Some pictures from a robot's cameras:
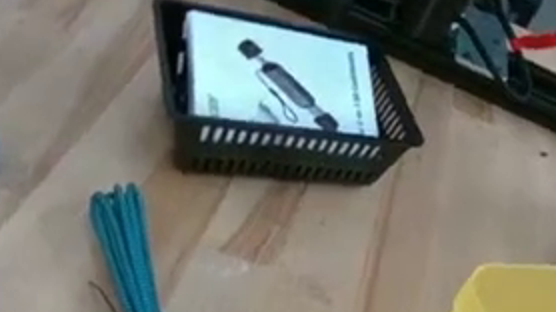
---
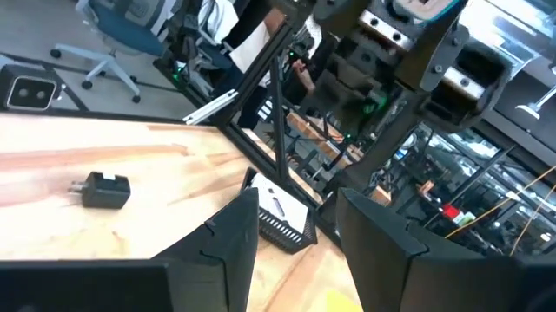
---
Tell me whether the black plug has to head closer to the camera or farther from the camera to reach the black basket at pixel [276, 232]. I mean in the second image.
farther

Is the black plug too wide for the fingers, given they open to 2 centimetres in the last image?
yes

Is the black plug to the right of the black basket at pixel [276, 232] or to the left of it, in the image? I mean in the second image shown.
left

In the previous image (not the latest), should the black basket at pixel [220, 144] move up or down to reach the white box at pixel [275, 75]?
up

